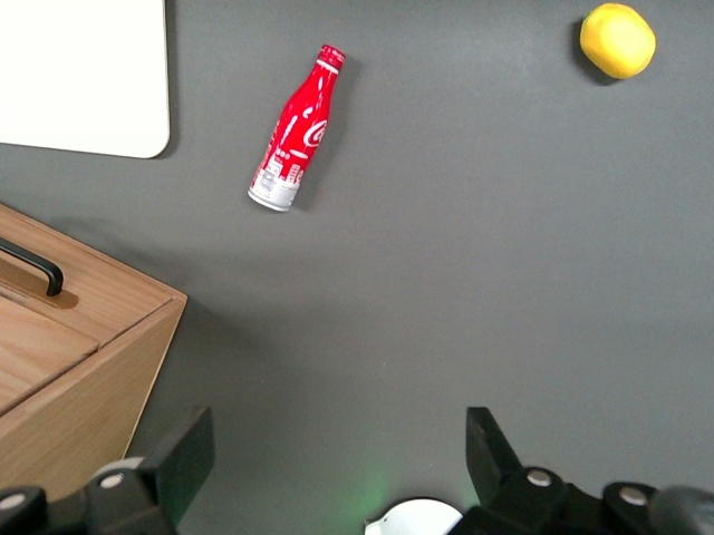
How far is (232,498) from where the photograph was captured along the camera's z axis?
2.218 feet

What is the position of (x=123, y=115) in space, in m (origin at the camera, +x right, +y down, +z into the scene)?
(-0.289, -0.185, 0.515)

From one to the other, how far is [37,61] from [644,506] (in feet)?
2.217

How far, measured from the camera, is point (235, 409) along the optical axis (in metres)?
0.627

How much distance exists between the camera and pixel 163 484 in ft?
0.350

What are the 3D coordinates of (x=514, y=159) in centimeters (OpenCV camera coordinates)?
(17.9, -12.7, 50.2)

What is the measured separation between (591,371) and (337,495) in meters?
0.416

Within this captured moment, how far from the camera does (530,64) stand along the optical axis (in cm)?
47.2

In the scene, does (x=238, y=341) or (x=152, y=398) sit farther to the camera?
(x=152, y=398)

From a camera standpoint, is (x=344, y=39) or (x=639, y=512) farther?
(x=344, y=39)

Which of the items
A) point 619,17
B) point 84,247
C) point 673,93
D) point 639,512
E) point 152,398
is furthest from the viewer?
point 152,398

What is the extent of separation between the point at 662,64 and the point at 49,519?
60.3 centimetres

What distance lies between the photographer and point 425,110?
49.7 centimetres

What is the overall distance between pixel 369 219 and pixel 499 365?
0.866 ft

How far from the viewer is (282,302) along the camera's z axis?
1.879ft

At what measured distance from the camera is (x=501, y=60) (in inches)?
18.64

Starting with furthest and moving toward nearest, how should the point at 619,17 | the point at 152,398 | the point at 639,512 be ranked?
the point at 152,398
the point at 619,17
the point at 639,512

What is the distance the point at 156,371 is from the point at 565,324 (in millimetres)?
558

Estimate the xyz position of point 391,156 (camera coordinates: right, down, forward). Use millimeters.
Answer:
(35, -134, 515)

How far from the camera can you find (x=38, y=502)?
9.2 centimetres

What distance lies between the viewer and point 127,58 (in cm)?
49.8

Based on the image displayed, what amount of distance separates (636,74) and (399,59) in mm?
258

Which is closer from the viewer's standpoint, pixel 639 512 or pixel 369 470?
pixel 639 512
